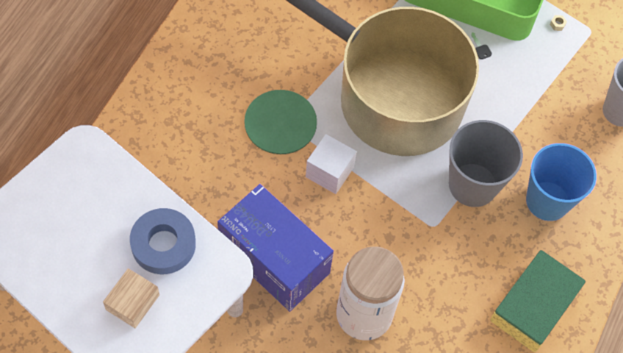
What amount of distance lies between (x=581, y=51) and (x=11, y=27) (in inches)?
29.79

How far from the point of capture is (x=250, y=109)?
1.435 m

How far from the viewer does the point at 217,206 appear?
1375mm

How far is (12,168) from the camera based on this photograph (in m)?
1.525

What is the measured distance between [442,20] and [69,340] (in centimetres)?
62.1

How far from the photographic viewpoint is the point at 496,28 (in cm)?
149.7

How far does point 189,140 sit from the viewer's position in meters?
1.415

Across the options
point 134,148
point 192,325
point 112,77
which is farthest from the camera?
point 112,77

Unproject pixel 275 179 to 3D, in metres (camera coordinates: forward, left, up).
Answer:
(1.396, 0.045, -0.003)

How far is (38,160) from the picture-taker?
1237 millimetres

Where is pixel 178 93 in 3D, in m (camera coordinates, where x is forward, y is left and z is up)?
(1.446, 0.175, 0.110)

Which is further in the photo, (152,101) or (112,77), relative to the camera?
(112,77)

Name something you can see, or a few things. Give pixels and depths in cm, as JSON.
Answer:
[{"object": "jar", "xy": [369, 293], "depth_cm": 118.5}, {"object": "key", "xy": [481, 48], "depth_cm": 149.4}]

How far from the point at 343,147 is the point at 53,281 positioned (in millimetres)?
400

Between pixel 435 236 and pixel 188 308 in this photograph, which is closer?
pixel 188 308

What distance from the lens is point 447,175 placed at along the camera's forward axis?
1.409 metres

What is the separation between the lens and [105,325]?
1.155m

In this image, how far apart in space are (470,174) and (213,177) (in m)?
0.330
